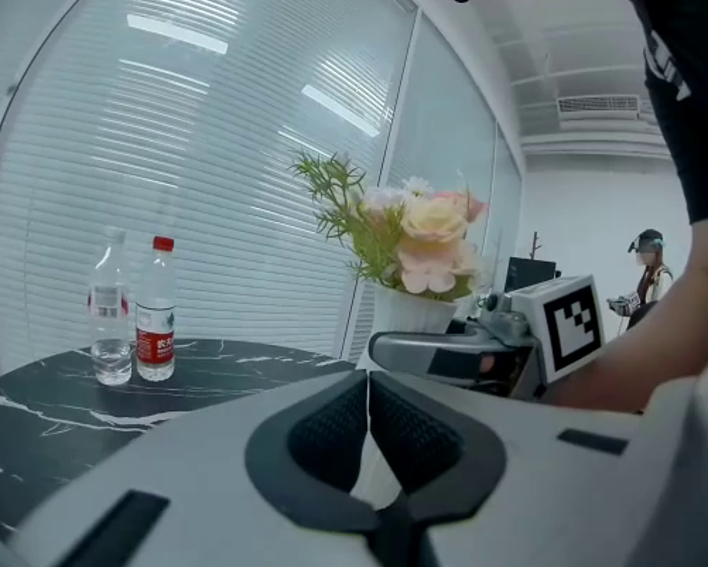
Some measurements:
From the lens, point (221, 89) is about 37.8 cm away.
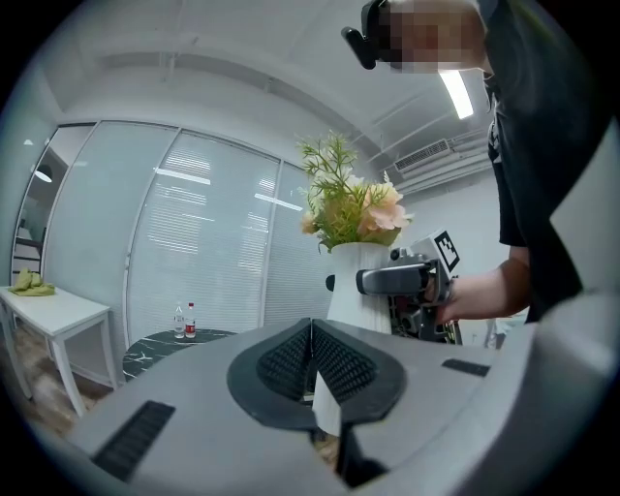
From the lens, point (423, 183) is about 211.9 cm away.
